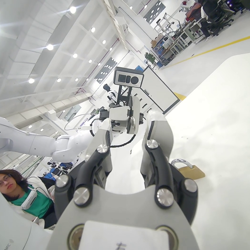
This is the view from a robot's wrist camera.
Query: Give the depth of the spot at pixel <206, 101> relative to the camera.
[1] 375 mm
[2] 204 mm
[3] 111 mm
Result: [1]
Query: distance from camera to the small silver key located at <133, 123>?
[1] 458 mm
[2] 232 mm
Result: [2]
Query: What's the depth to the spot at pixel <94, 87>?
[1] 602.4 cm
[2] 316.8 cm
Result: [1]
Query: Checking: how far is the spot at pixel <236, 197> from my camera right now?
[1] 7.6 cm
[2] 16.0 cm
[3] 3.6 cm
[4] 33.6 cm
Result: [2]
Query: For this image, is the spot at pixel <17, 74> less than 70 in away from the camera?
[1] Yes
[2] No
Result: [2]
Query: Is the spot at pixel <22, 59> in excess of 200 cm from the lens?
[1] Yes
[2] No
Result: [1]
